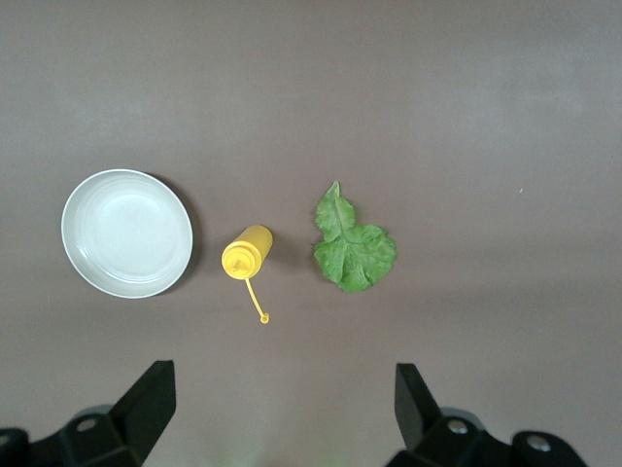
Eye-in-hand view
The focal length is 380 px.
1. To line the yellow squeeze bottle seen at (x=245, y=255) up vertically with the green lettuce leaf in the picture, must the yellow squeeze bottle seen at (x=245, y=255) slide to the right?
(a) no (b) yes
b
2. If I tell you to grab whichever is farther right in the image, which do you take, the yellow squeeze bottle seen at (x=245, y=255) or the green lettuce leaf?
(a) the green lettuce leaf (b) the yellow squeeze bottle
a
